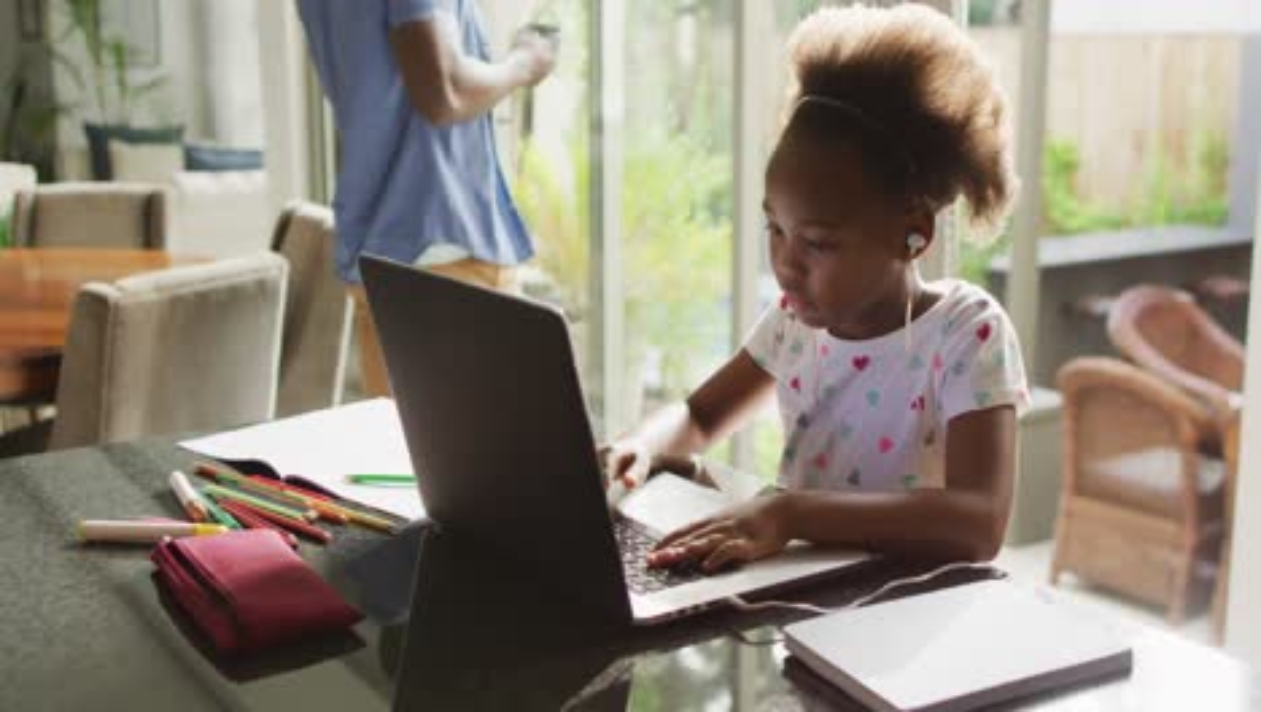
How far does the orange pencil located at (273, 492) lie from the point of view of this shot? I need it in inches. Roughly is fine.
roughly 77 inches
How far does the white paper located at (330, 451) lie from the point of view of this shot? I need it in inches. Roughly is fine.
roughly 83 inches
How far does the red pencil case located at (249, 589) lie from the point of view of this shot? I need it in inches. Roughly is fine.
roughly 65 inches
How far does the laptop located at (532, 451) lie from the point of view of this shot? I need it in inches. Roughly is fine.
roughly 63 inches
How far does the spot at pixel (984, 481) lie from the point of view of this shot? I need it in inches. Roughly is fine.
roughly 74 inches
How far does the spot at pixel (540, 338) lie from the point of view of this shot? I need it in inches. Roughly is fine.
roughly 61 inches
